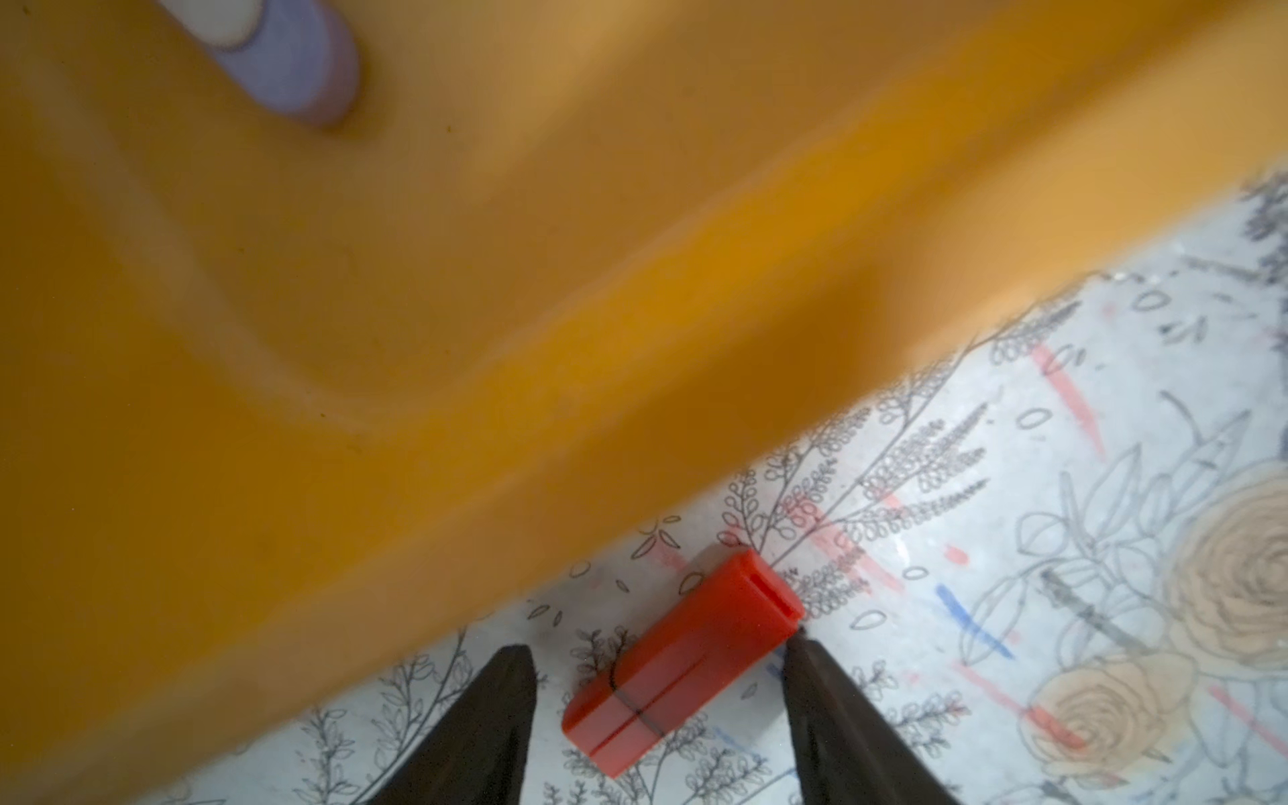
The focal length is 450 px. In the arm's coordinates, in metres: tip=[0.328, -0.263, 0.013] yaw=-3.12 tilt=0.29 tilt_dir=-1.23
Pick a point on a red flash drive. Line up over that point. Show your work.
Red flash drive: at (740, 613)
Where the gripper would land: (652, 661)
Offset right in the picture ≈ 0.017 m
Offset up in the picture ≈ 0.015 m
Picture right, in the arm's axes = (cos(yaw), sin(yaw)) = (cos(-3.12), sin(-3.12)) = (-1.000, -0.022)
Picture up, in the arm's axes = (-sin(yaw), cos(yaw)) = (0.022, -1.000)
Move = offset right × picture right + offset up × picture up = 0.017 × (-1.000, -0.022) + 0.015 × (0.022, -1.000) = (-0.017, -0.015) m
Goal = tip + move = (0.328, -0.263) + (-0.017, -0.015) = (0.311, -0.278) m
Length of the move = √((-0.017)² + (-0.015)²) = 0.023 m
Lined up before moving (within 0.02 m)? 0.023 ≥ 0.02, so no
